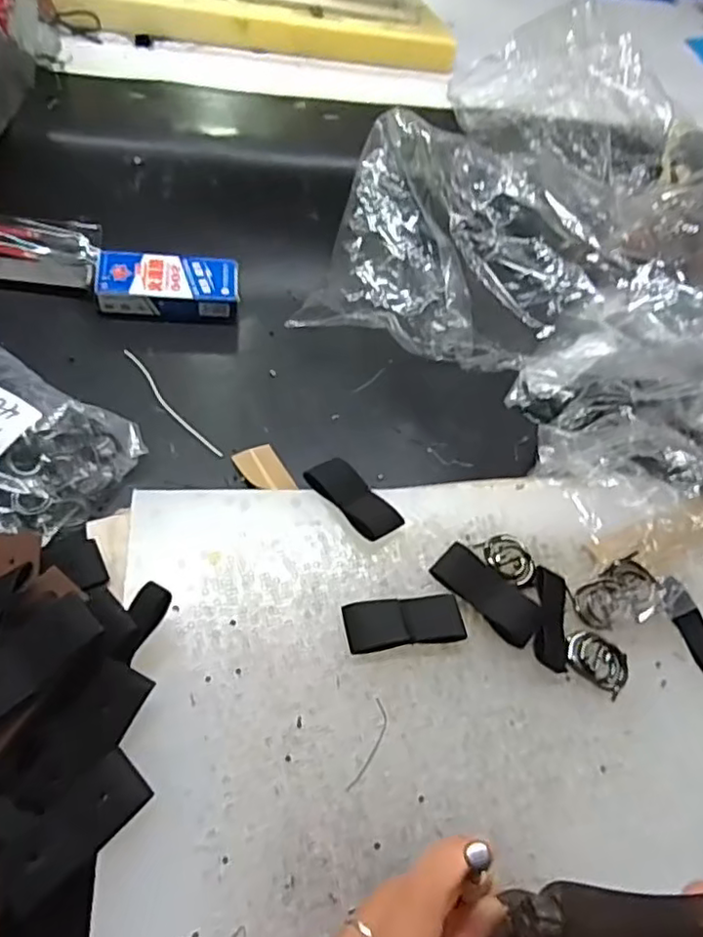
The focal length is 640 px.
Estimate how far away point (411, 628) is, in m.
0.329
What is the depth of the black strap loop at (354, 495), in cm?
37.2
